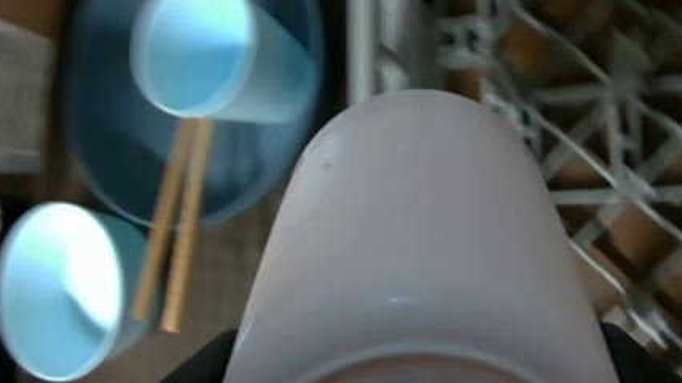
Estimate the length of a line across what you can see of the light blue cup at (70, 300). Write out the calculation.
Actual size ≈ 12.1 cm
Edge pixels: (65, 204), (75, 379)
Apparent size = √((75 − 65)² + (379 − 204)²) = 175 px
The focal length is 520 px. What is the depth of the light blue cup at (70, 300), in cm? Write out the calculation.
Depth = focal length × actual size / apparent size = 520 × 12.1 / 175 = 36.0 cm
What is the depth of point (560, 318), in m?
0.070
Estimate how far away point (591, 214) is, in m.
0.267
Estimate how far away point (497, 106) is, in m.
0.287
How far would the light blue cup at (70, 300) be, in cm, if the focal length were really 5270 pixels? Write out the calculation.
Depth = focal length × actual size / apparent size = 5270 × 12.1 / 175 = 364.4 cm
